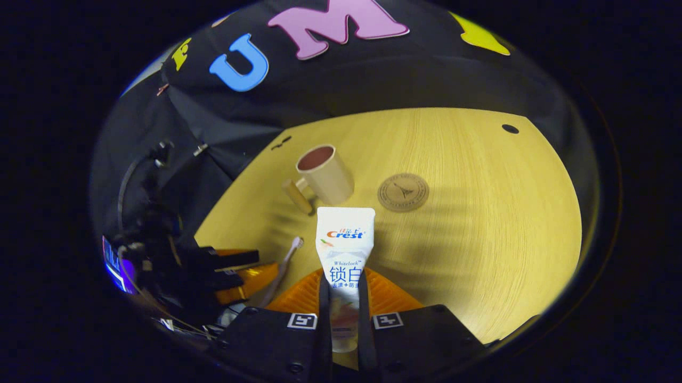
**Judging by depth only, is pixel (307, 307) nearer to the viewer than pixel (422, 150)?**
Yep

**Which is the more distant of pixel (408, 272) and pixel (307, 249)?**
Pixel (307, 249)

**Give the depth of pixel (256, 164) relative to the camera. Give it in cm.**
67 cm

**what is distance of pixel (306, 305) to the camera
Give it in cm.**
8 cm

